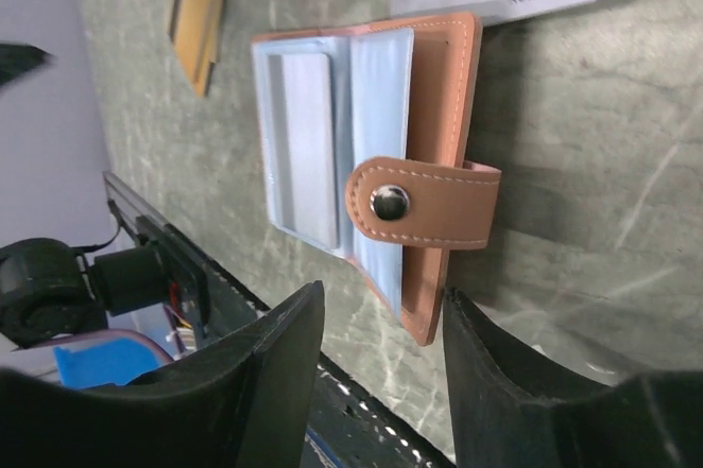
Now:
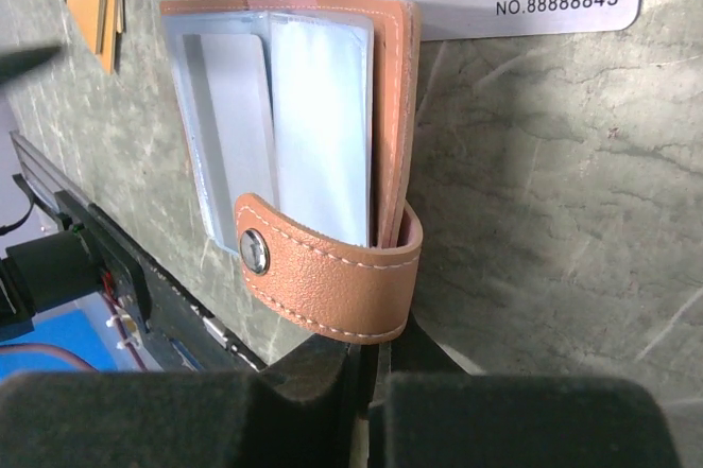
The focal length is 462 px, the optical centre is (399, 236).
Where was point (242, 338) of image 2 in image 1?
hidden
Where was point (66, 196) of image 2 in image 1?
[145, 220]
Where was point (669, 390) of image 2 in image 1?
[642, 269]
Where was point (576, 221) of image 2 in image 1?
[562, 139]
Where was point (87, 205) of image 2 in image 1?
[163, 225]
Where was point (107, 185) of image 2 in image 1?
[184, 201]
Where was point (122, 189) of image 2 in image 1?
[197, 202]
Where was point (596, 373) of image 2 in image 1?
[586, 270]
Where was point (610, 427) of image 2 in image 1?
on the gripper
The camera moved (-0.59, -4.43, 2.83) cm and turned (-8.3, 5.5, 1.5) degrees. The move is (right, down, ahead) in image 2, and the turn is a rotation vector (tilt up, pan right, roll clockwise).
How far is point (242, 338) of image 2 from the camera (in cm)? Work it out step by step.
Match in image 1: hidden, so can't triangulate
Depth ≈ 26.6 cm
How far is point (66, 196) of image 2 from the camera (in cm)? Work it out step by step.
Match in image 1: (145, 220)
Lens distortion: small
Corrected for the turn = (145, 220) rotated by (8.3, -5.5, -1.5) degrees = (78, 157)
Disparity in y = 157 - 196 = -39 px
Pixels from centre = 157 - 236 = -79 px
Depth = (focal length × move down - pixels from centre × move ahead) / disparity = (462 × (-4.43) - (-79) × 2.83) / (-39) = (-2046.66 - (-223.57)) / (-39) = -1823.09 / (-39) = 46.7 cm
